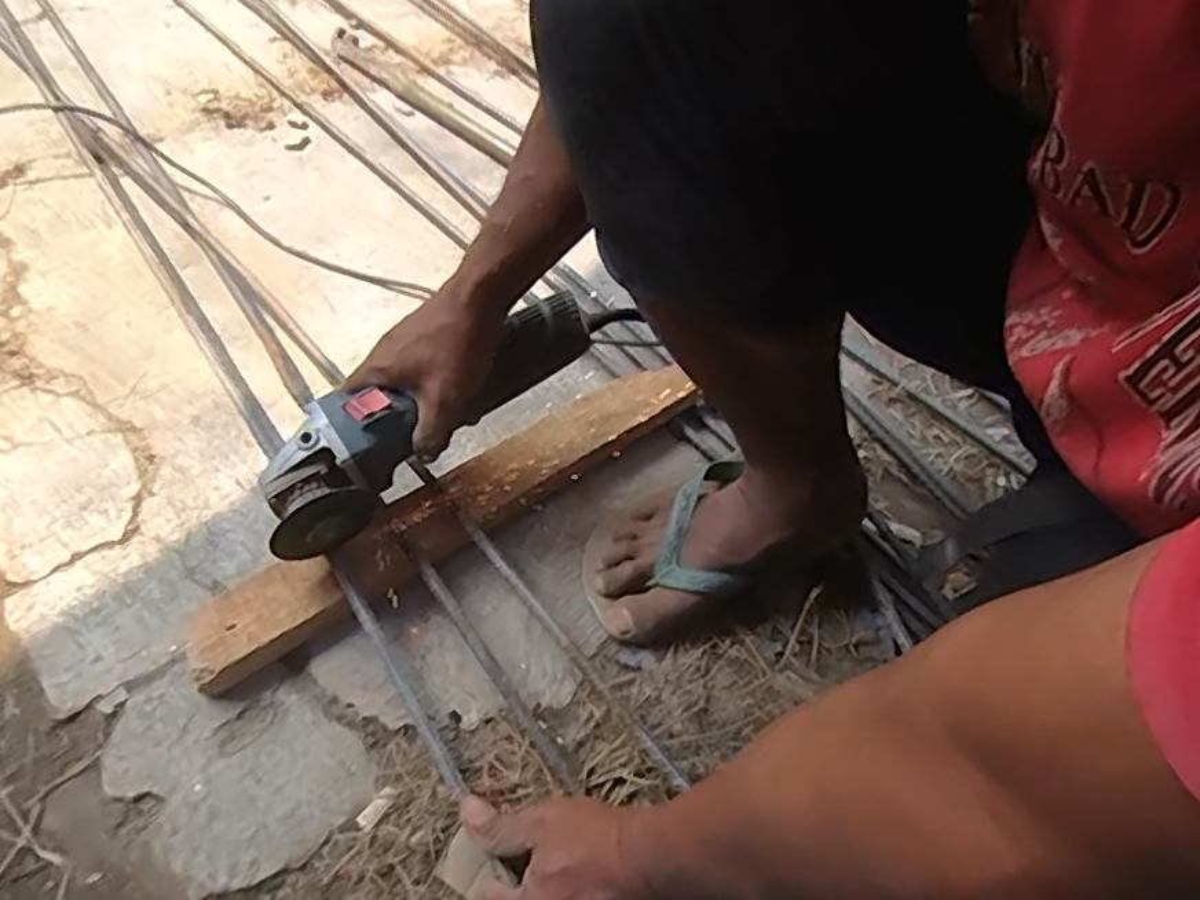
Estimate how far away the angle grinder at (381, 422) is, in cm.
59.8
